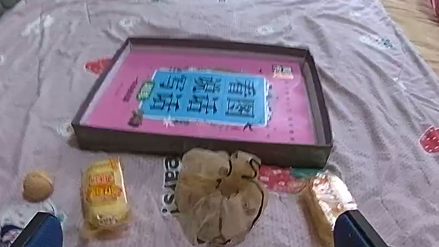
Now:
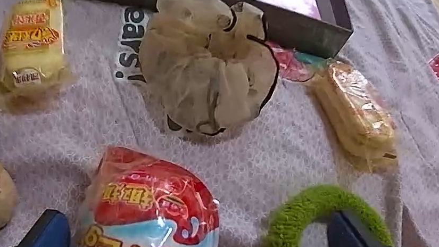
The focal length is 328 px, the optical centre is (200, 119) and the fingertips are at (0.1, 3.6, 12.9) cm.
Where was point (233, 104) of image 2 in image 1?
[233, 224]
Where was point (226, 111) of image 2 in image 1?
[229, 229]
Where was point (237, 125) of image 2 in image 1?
[240, 236]
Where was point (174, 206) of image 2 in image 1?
out of view
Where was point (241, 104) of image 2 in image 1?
[238, 224]
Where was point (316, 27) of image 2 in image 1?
[304, 149]
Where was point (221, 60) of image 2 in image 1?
[224, 196]
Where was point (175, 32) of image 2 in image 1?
[195, 182]
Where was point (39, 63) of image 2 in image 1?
[112, 210]
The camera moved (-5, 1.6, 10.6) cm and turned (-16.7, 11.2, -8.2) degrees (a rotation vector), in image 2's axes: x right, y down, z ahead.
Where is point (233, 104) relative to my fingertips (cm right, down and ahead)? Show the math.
Match in image 1: (233, 224)
Lens distortion: small
Corrected for the turn = (233, 224) rotated by (16.7, -11.2, 8.2) degrees = (160, 124)
Parallax in x = 160 - 233 = -73 px
Pixels from centre = 160 - 200 = -40 px
Depth = (focal length * move right - pixels from centre * move ahead) / parallax = (328 * (-5) - (-40) * 10.6) / (-73) = (-1640 - (-424)) / (-73) = -1216 / (-73) = 16.7 cm
Right of the camera = (x - centre x) * depth / focal length = (233 - 200) * 16.7 / 328 = 1.7 cm
Down from the camera = (y - centre y) * depth / focal length = (104 - 119) * 16.7 / 328 = -0.8 cm
Offset = (right, down, depth) - fingertips = (1.7, -0.8, 16.7) - (0.1, 3.6, 12.9) = (1.6, -4.4, 3.8) cm
Is that point where the fingertips would close? no
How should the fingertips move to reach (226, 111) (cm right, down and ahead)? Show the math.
Match in image 1: (229, 229)
Lens distortion: small
Corrected for the turn = (229, 229) rotated by (16.7, -11.2, 8.2) degrees = (156, 128)
Parallax in x = 156 - 226 = -70 px
Pixels from centre = 156 - 200 = -44 px
Depth = (focal length * move right - pixels from centre * move ahead) / parallax = (328 * (-5) - (-44) * 10.6) / (-70) = (-1640 - (-466.4)) / (-70) = -1173.6 / (-70) = 16.8 cm
Right of the camera = (x - centre x) * depth / focal length = (226 - 200) * 16.8 / 328 = 1.3 cm
Down from the camera = (y - centre y) * depth / focal length = (111 - 119) * 16.8 / 328 = -0.4 cm
Offset = (right, down, depth) - fingertips = (1.3, -0.4, 16.8) - (0.1, 3.6, 12.9) = (1.2, -4.0, 3.9) cm
Is that point where the fingertips would close? no
